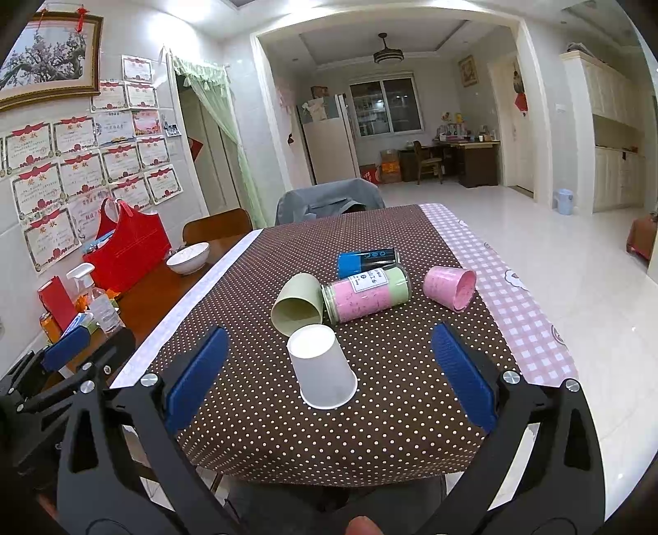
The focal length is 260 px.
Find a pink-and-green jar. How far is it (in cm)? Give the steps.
Position in the image: (365, 292)
Edges: (326, 306), (407, 280)
Size in the image = sqrt((407 - 326)**2 + (306 - 280)**2) = 85 px
True size ~ 13.1 cm
Distance from the camera = focal length * true size / size in the image = 260 * 13.1 / 85 = 40.1 cm
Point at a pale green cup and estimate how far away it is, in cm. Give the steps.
Position in the image: (296, 307)
Edges: (270, 314), (322, 293)
Size in the image = sqrt((322 - 270)**2 + (314 - 293)**2) = 56 px
True size ~ 8.7 cm
Distance from the camera = focal length * true size / size in the image = 260 * 8.7 / 56 = 40.4 cm
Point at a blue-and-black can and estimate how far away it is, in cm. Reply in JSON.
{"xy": [365, 259], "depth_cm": 45.7}
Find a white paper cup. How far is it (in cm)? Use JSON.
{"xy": [323, 372], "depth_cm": 24.5}
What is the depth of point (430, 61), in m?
3.636
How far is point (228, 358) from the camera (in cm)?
36.5
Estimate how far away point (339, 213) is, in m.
1.139
